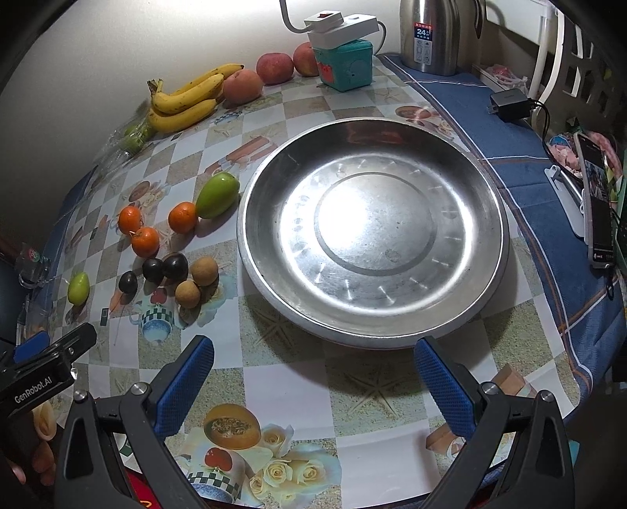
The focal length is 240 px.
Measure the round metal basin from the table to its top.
about 0.032 m
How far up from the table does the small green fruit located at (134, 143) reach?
about 0.042 m
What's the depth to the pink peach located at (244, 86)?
about 0.316 m
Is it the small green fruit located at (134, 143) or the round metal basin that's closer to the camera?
the round metal basin
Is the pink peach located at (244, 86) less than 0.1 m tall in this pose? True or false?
true
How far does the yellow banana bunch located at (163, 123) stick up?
about 0.054 m
